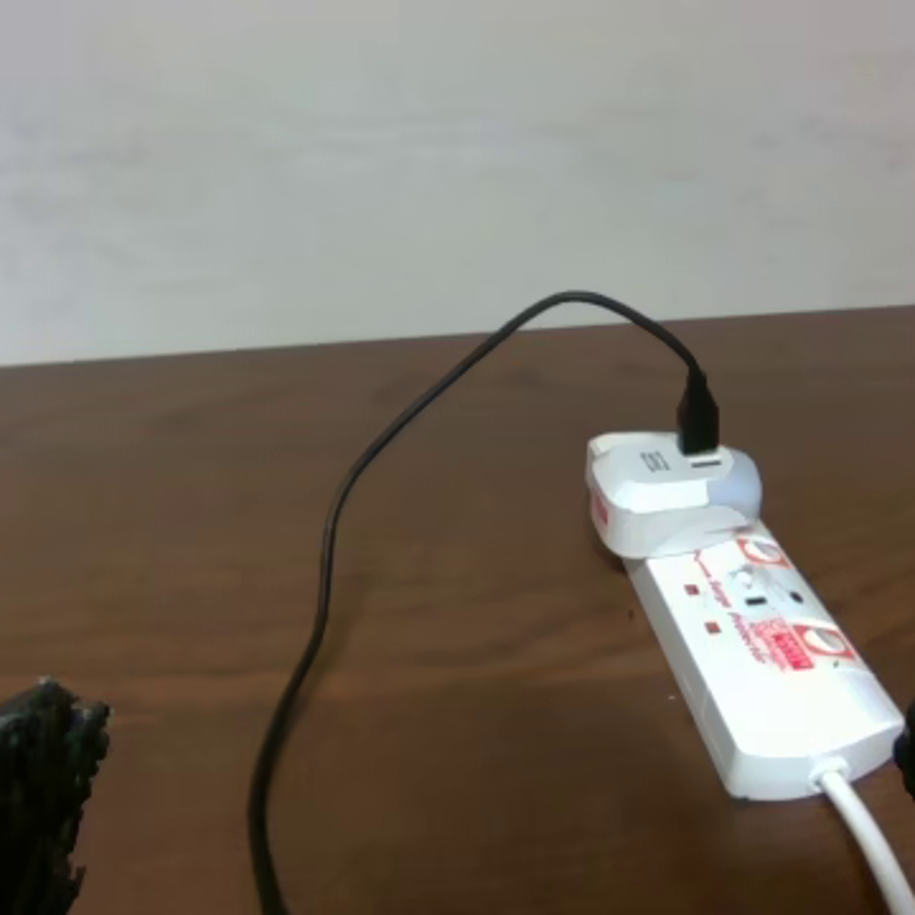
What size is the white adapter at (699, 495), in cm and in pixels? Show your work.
Real span ≈ 7.0 cm
Endpoints: (590, 495), (761, 495)
Span in the image = 761 − 590 = 171 px
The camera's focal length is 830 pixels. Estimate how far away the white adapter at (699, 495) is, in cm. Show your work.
Depth = focal length × real span / span in the image = 830 × 7.0 / 171 = 34.0 cm
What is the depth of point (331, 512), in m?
0.42
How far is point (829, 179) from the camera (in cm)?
59.6
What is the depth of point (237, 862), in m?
0.26
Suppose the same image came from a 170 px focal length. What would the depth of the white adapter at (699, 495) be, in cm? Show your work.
Depth = focal length × real span / span in the image = 170 × 7.0 / 171 = 7.0 cm
